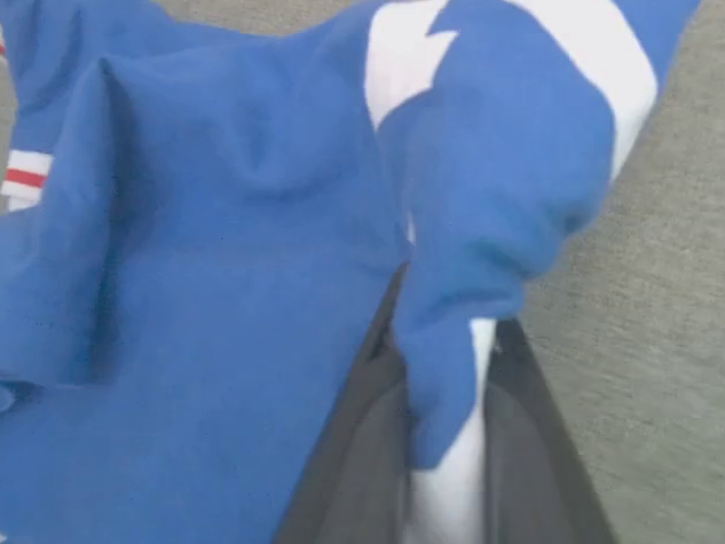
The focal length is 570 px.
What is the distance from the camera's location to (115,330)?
188 millimetres

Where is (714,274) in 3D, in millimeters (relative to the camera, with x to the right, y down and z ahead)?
(92, 1, 140)

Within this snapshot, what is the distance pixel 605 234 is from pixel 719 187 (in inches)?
1.27

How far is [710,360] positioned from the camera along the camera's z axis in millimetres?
138

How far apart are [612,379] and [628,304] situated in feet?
0.068

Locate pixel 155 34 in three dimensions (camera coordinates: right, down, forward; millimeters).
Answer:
(-71, -81, 193)

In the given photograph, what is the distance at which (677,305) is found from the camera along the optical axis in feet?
0.467

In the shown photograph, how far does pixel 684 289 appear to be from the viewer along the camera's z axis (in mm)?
142

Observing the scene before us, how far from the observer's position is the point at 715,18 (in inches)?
5.69

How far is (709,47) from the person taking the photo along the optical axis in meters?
0.145

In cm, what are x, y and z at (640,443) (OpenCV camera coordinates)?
(7.2, 4.5, 14.4)

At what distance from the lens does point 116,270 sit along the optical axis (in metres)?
0.189

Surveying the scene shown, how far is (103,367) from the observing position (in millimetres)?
187

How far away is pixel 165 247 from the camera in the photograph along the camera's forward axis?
18.4 cm
